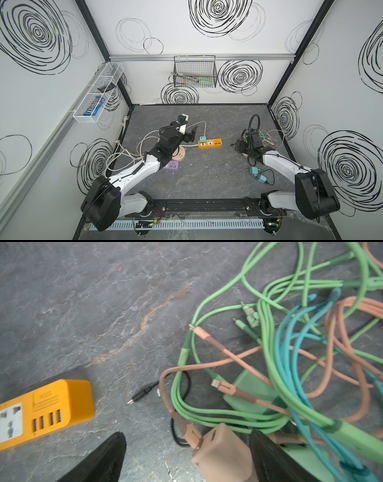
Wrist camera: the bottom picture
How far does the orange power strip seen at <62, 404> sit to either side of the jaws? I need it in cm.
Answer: left 13.4 centimetres
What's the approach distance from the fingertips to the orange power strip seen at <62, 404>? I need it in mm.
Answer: 49 millimetres
